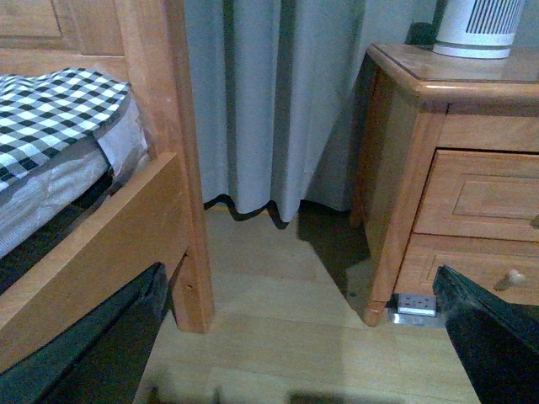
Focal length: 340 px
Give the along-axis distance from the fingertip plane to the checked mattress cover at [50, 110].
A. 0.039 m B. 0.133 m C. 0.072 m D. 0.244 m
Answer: D. 0.244 m
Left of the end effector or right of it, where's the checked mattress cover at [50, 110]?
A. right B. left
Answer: B. left
